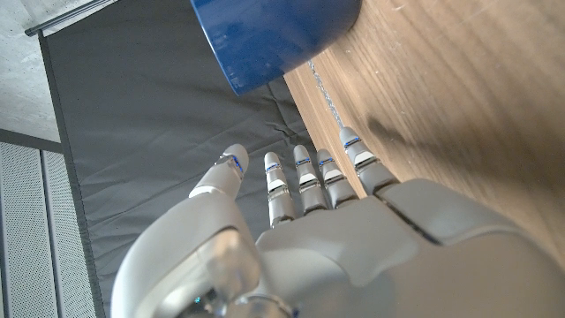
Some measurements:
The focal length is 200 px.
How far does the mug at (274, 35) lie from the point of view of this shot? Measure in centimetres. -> 12.3
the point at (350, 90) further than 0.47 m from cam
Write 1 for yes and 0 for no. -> 0
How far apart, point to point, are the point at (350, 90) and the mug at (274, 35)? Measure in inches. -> 4.4
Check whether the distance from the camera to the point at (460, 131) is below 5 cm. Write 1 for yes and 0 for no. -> 0
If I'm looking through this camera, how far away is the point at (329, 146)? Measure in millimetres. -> 382
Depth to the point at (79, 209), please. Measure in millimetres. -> 679
